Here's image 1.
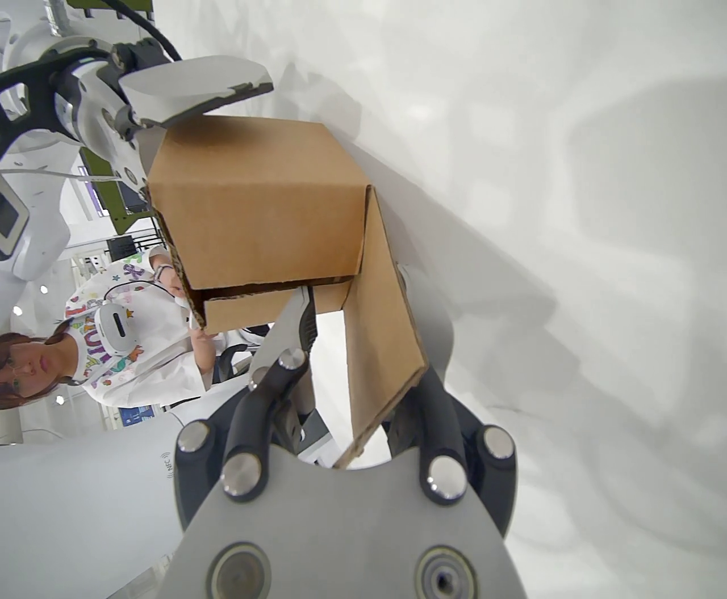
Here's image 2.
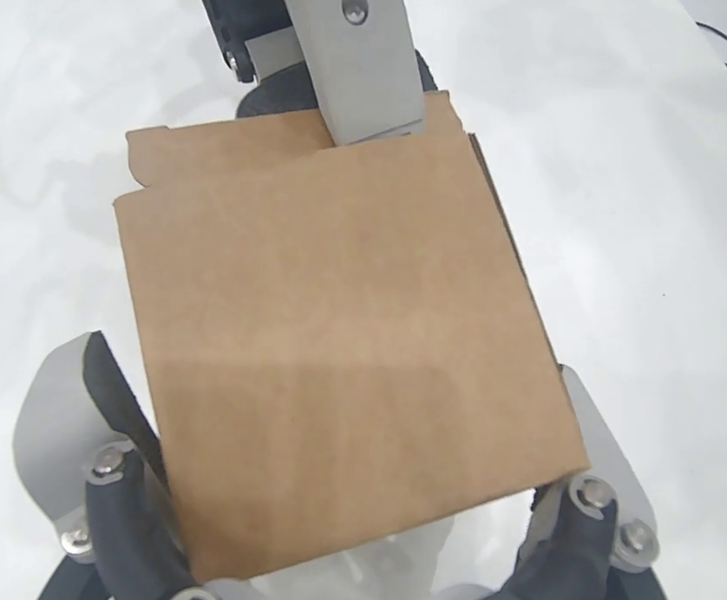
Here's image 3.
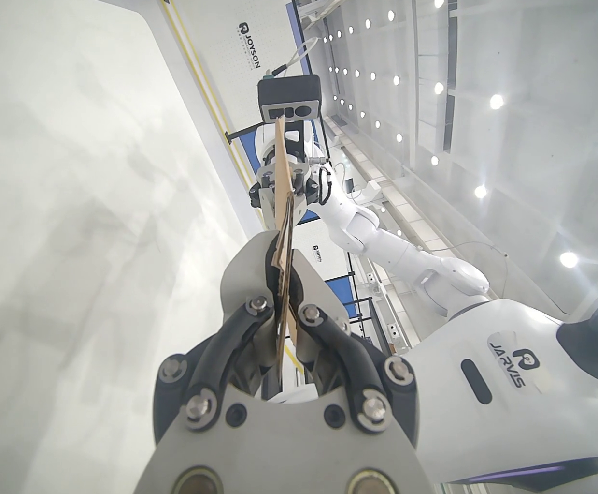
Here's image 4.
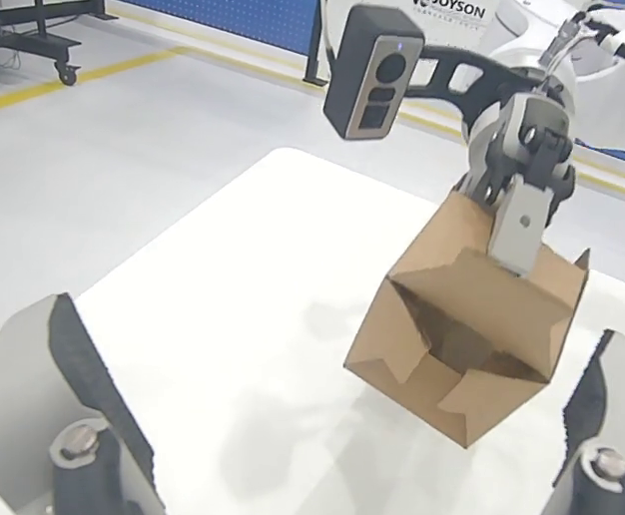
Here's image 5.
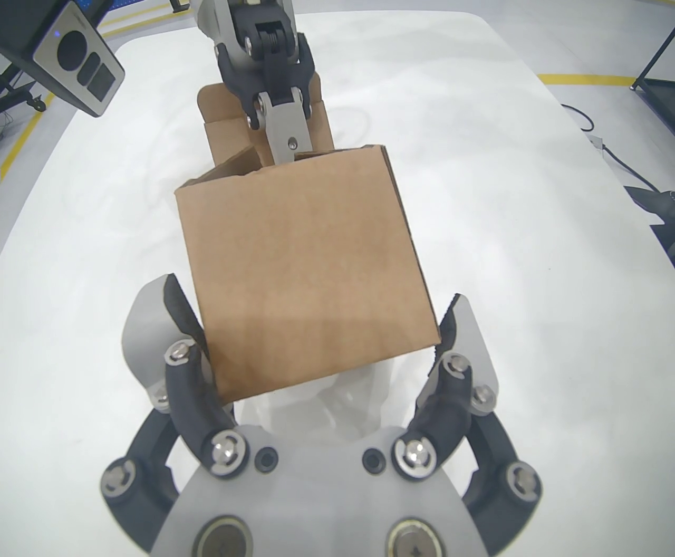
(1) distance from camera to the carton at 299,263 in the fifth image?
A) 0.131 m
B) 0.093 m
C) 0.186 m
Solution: B) 0.093 m
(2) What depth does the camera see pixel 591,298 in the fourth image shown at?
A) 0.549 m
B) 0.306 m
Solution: A) 0.549 m
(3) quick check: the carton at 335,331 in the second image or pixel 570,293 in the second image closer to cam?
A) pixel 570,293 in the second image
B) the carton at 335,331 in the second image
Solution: B) the carton at 335,331 in the second image
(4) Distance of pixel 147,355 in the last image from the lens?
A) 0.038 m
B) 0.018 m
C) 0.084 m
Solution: C) 0.084 m
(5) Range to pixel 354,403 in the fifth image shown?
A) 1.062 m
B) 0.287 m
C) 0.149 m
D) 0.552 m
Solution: C) 0.149 m
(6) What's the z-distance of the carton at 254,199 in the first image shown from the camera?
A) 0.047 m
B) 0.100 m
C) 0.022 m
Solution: B) 0.100 m
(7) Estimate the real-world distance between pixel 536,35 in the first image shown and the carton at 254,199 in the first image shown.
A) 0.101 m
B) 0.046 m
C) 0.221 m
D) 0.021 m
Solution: A) 0.101 m
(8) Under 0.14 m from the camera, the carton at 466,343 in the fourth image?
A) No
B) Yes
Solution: A) No
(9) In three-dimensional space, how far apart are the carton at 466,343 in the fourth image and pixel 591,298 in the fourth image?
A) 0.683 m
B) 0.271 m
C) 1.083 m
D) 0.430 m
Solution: D) 0.430 m
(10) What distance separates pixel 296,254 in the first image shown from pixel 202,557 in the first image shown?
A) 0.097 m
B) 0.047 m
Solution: A) 0.097 m
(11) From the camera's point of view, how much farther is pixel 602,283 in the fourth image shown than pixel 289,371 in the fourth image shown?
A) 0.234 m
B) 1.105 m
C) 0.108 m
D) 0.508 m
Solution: A) 0.234 m
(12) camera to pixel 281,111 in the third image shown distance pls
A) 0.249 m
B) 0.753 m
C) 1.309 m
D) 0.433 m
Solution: A) 0.249 m
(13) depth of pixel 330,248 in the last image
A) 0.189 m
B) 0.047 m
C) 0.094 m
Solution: C) 0.094 m
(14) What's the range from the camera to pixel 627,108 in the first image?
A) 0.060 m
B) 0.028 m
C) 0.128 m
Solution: A) 0.060 m
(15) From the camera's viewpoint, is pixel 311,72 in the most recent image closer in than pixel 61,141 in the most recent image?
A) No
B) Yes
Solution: B) Yes
